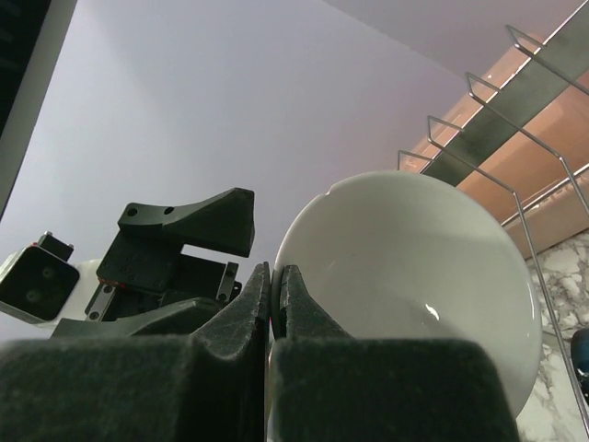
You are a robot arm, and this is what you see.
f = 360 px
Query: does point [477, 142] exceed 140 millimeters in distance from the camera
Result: yes
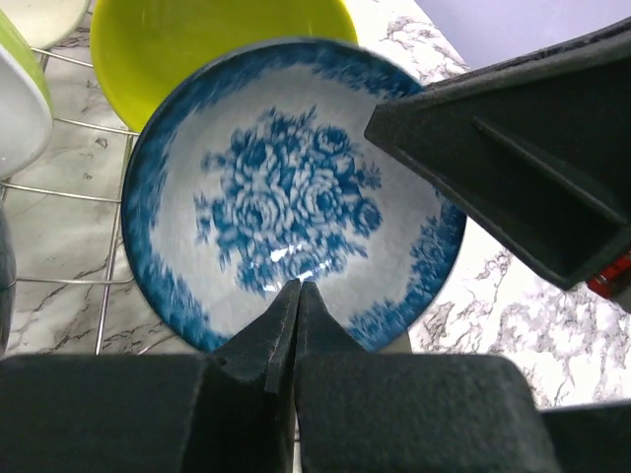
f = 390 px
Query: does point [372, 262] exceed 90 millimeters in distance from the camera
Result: yes
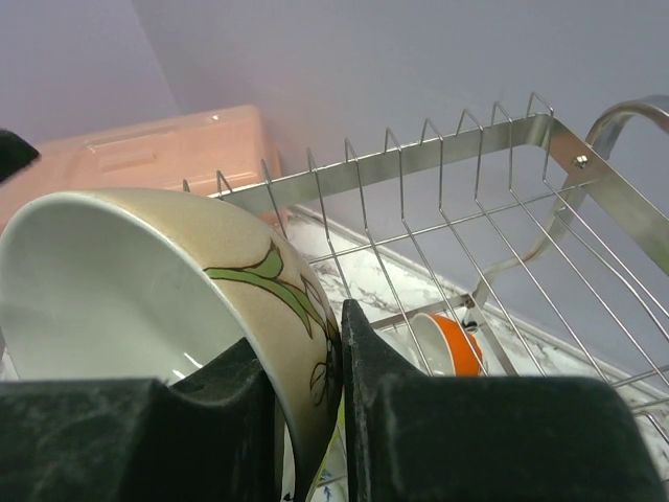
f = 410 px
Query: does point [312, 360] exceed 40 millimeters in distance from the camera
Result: yes
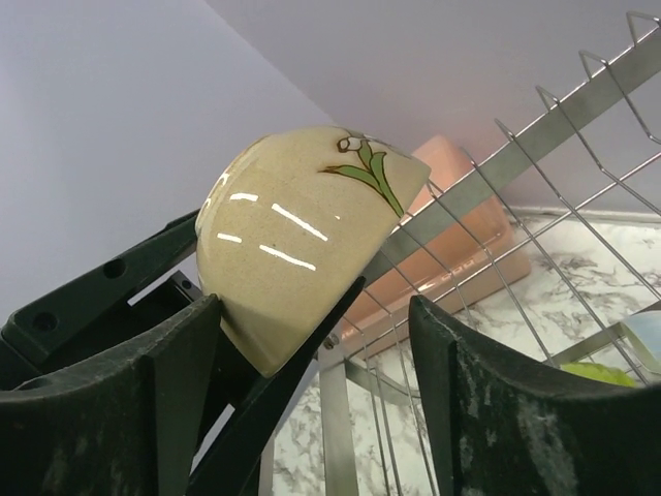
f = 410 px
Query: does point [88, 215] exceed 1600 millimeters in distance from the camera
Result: no
